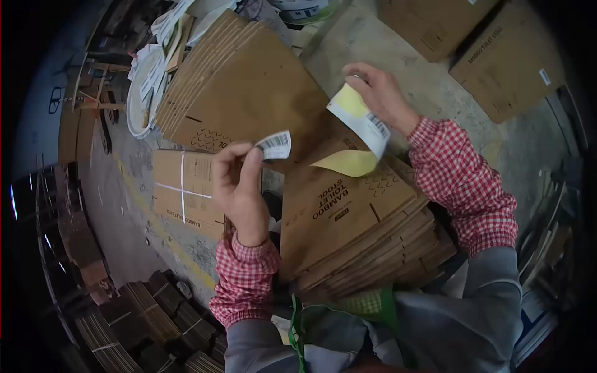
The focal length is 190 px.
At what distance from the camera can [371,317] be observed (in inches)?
8.37

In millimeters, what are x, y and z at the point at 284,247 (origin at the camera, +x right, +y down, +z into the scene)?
(-47, 133, 446)

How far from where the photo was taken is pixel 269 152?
22.8 cm

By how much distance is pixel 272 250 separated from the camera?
29.9 cm

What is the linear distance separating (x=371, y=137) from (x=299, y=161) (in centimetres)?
52.2

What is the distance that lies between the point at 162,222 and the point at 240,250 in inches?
51.56

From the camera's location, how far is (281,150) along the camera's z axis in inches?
8.55

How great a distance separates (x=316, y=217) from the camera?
43.3 cm

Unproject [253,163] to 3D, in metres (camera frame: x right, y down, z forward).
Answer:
(-0.060, -0.033, 0.217)

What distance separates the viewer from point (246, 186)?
215mm

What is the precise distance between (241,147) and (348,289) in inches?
12.39

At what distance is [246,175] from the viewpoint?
0.709ft

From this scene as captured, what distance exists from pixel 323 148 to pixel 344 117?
476mm

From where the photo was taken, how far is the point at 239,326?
0.243m

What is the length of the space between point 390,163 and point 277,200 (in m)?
0.542

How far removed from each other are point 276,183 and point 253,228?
23.28 inches

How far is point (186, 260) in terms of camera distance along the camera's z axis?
1.121 meters

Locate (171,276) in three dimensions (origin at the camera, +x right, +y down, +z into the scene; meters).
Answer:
(-1.093, 0.693, 1.175)
